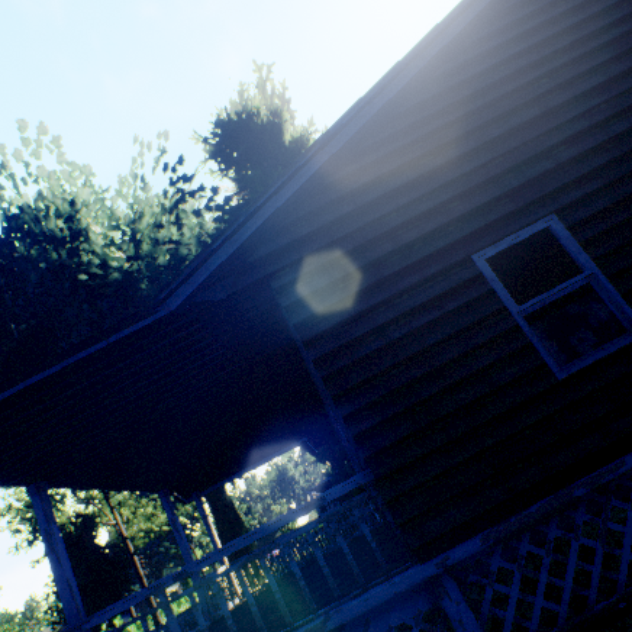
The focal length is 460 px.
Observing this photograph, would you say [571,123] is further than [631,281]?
Yes

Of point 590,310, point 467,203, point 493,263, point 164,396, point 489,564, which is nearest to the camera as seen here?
point 489,564

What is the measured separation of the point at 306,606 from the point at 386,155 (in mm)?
5776

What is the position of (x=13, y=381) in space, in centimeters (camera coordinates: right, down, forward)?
(-308, 68, 463)

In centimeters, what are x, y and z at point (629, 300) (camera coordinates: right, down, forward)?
(322, -13, 487)

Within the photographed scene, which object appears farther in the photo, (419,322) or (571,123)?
(571,123)

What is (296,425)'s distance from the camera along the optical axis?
1282 cm

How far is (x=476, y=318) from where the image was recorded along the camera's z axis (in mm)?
4963

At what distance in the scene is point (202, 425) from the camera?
884 centimetres

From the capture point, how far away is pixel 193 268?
15.9 feet

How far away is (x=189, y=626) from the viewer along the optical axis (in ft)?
68.6

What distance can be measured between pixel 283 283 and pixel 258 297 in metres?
0.51

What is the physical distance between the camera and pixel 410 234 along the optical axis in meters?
5.42

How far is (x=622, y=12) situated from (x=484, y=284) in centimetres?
411

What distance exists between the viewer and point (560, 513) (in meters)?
4.21

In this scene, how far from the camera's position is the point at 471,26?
620 centimetres

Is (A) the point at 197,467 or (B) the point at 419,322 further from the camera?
(A) the point at 197,467

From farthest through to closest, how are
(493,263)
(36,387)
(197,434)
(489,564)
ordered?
(197,434), (493,263), (36,387), (489,564)

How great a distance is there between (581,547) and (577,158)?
4.72 meters

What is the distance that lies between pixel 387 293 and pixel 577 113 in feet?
10.4

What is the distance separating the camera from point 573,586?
4.00 metres

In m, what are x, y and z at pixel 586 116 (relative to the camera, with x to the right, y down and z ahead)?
(3.15, -2.29, 5.76)

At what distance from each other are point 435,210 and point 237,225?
7.44 ft
